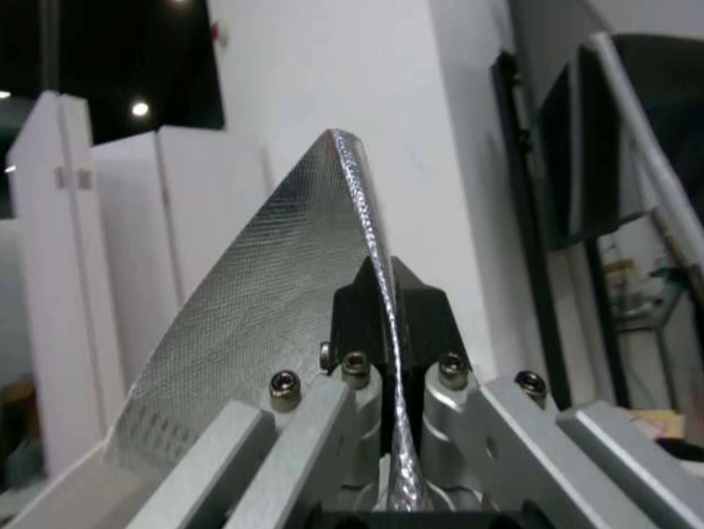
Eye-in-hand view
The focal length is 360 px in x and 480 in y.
The range from the camera to pixel (414, 48) is 99.5 cm.
Between pixel (533, 50) and pixel (437, 53), the distance is 23.1 cm.
Along the camera's viewing axis, pixel (533, 50) is 80.5 cm out.
Pixel (459, 272) lies at roughly 91.7 cm from the camera.
In this image, the depth of pixel (470, 221) is roughly 88.0 cm.
